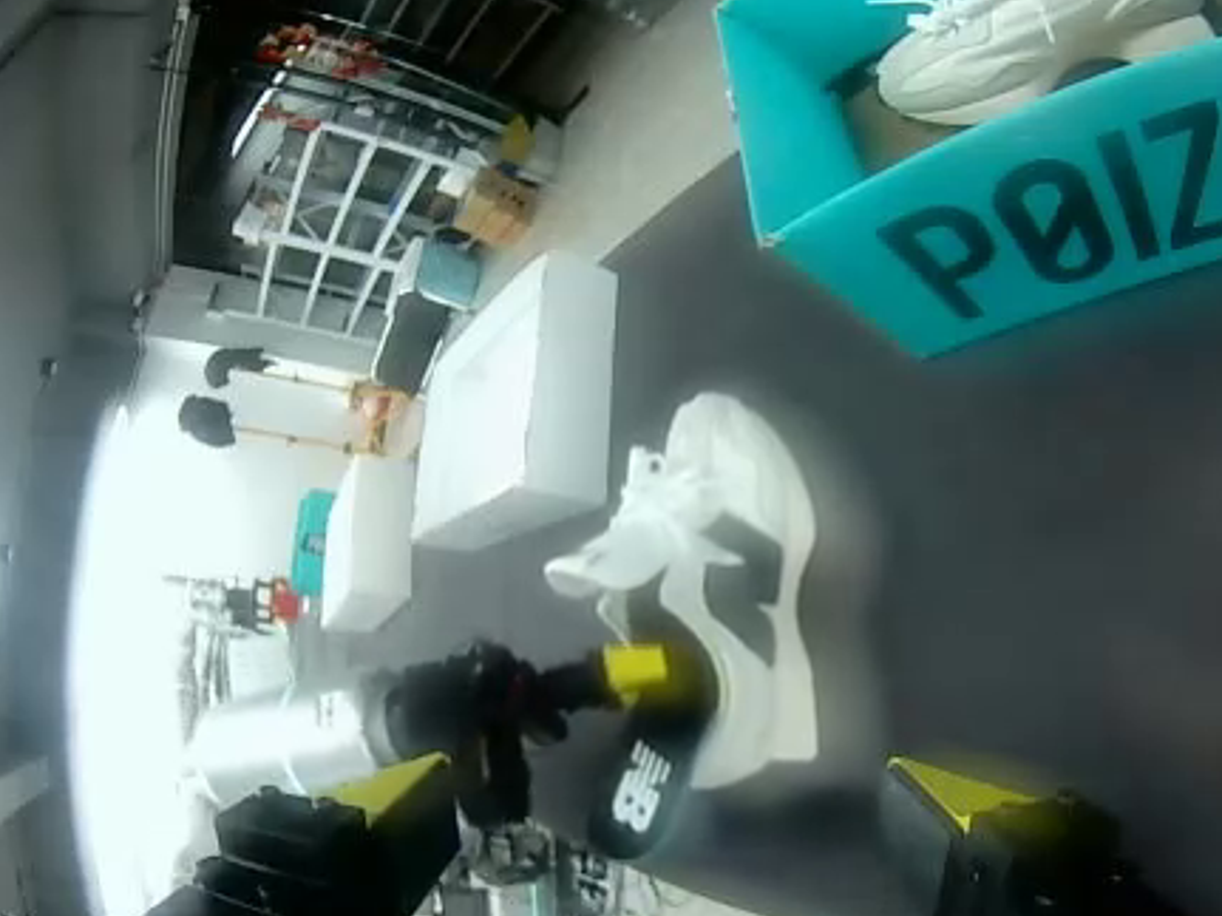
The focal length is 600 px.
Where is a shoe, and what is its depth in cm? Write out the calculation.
Location: (715, 514)
Edge pixels: (630, 463), (816, 724)
Size in the image = √((816 - 630)² + (724 - 463)²) = 320 px
Physical size ≈ 22.5 cm
Distance from the camera = focal length · physical size / size in the image = 600 · 22.5 / 320 = 42.2 cm
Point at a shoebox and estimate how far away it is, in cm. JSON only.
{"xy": [911, 216], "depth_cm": 23.0}
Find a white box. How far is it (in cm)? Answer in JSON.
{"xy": [520, 389], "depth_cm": 59.1}
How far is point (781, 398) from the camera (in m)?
0.452
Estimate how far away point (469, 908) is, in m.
1.724
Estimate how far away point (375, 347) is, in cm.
446.0
